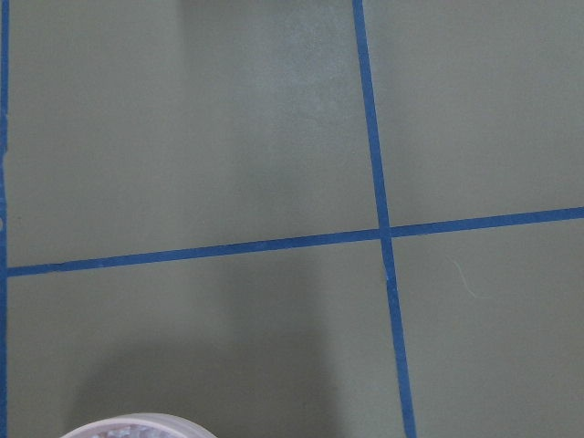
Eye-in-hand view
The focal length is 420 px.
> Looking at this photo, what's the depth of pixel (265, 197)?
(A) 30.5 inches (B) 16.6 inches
B
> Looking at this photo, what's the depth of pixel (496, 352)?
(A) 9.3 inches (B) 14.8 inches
B
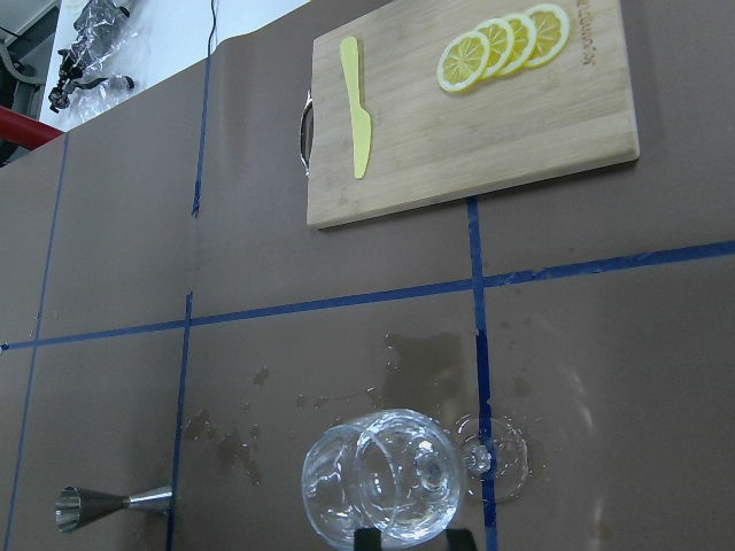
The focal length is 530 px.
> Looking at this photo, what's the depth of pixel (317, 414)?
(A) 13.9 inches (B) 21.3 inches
B
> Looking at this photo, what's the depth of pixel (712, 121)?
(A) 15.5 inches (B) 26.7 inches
A
